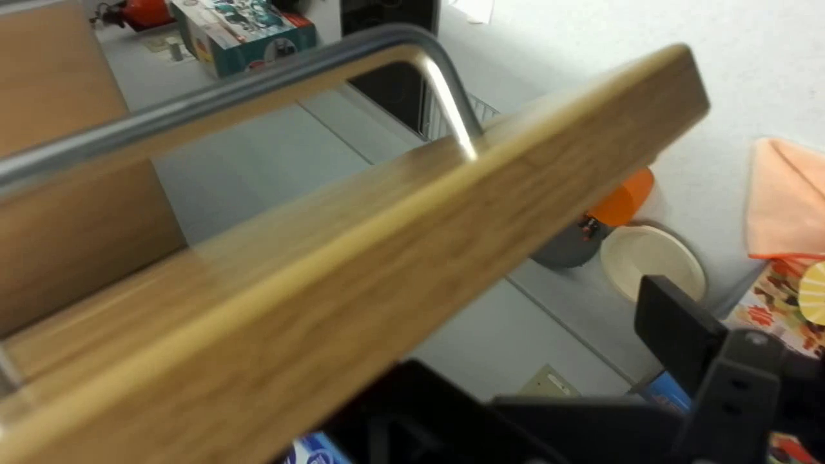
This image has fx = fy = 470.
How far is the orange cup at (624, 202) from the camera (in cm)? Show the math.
Real size ≈ 9.8 cm
Endpoints: (601, 222), (654, 179)
Apparent size = √((654 - 601)² + (222 - 179)²) = 68 px
Depth = focal length · real size / apparent size = 470 · 9.8 / 68 = 67.7 cm
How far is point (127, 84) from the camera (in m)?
1.256
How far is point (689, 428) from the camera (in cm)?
7.7
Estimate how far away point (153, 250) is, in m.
0.452
